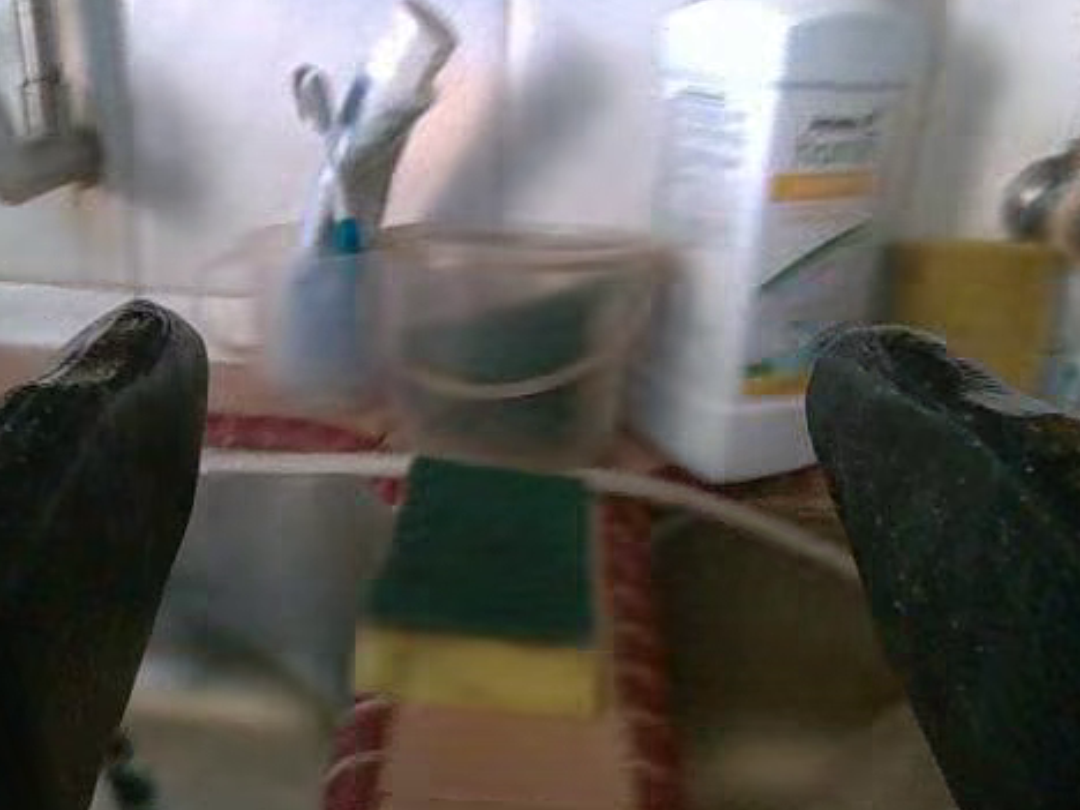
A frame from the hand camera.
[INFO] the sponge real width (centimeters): 6
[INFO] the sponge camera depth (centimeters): 26
